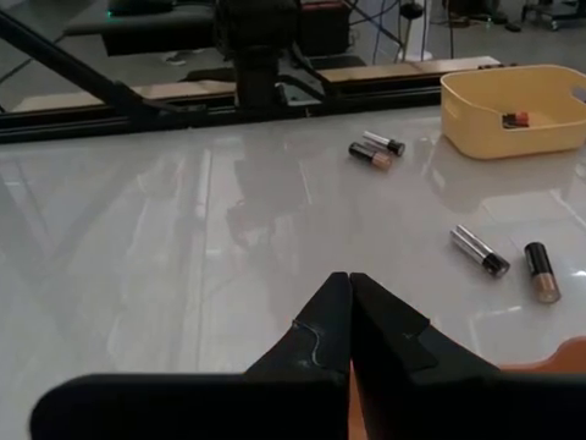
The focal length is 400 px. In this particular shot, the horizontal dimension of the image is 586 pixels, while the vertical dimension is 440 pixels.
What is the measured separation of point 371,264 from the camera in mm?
302

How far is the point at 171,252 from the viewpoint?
32.9 centimetres

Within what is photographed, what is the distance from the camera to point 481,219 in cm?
33.3

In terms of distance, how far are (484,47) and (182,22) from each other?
3.38 m

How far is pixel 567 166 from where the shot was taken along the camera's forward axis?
38.9 centimetres

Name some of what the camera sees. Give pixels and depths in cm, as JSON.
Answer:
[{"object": "yellow tray", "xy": [514, 119], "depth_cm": 45.0}]

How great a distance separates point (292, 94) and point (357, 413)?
42.4cm

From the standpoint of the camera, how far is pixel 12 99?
0.62m

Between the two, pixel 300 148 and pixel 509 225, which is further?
pixel 300 148

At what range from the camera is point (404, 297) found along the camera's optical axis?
274mm

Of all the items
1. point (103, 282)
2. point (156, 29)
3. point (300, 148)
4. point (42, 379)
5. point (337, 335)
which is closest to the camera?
point (337, 335)

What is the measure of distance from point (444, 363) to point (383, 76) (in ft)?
1.95

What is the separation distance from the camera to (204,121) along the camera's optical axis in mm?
511

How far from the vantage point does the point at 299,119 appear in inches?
20.35

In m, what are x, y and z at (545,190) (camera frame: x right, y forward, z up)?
(0.236, 0.360, 0.028)

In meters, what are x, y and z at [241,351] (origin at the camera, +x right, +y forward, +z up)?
(-0.032, 0.251, -0.083)

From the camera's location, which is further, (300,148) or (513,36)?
(513,36)

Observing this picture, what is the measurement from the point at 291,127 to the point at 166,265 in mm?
256
